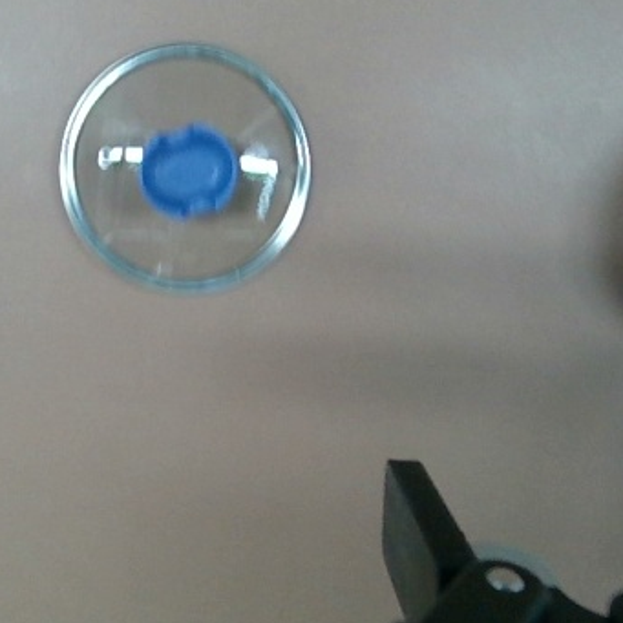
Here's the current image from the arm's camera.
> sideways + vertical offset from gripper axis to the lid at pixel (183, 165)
1.4 centimeters to the left, then 7.9 centimeters up.
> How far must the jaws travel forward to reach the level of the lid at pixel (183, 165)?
About 28.7 centimeters.
